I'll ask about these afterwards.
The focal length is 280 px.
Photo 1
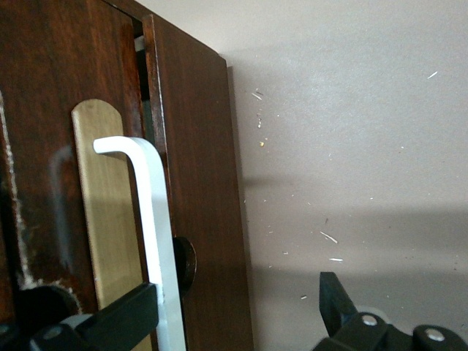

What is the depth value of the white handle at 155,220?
0.138m.
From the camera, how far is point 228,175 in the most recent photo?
0.251m.
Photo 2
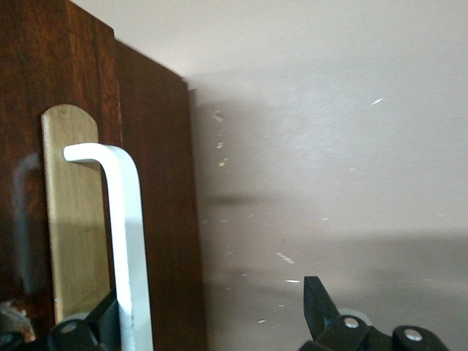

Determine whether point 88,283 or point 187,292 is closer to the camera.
Point 88,283.
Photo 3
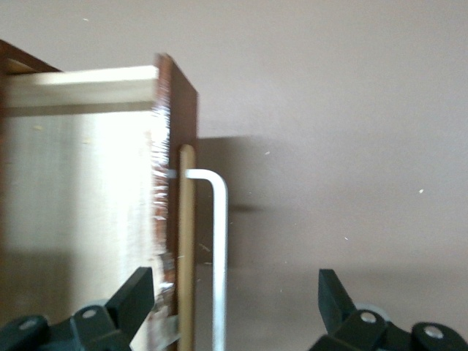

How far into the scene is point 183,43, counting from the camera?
0.397m.
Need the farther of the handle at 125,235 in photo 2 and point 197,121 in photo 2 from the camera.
Point 197,121 in photo 2.
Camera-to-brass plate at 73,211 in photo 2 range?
0.130m.
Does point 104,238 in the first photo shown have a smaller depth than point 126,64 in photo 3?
Yes.
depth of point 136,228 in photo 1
0.164m.
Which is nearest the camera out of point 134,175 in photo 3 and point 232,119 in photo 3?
Point 134,175 in photo 3.
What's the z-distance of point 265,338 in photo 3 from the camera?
0.351m.
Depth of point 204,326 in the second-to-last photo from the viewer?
0.283m.
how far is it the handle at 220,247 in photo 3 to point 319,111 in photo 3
0.221m.
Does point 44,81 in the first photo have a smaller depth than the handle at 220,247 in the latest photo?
Yes.
